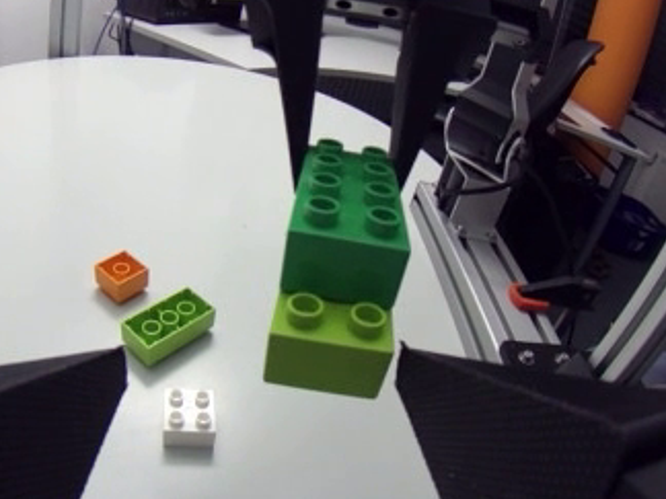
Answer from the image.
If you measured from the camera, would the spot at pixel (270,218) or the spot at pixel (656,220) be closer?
the spot at pixel (270,218)
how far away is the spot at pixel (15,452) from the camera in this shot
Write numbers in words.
fifty-six millimetres
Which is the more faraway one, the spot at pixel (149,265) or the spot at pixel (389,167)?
the spot at pixel (149,265)
